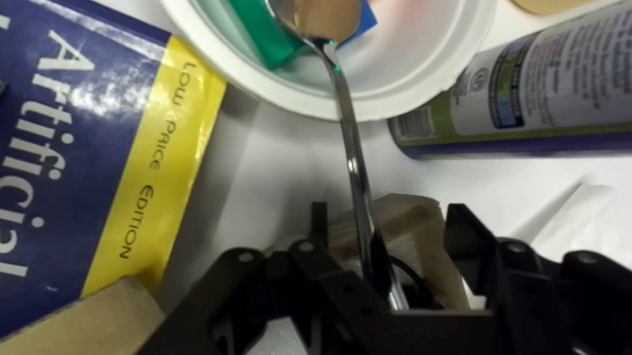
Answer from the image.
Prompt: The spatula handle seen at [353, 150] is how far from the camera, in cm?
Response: 14.3

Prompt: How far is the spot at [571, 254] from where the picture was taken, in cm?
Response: 11.9

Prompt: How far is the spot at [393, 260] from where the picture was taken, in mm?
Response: 203

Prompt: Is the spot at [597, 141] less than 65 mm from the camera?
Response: No

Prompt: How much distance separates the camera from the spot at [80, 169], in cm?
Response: 13.2

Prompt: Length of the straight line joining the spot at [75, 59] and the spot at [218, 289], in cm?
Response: 9.2

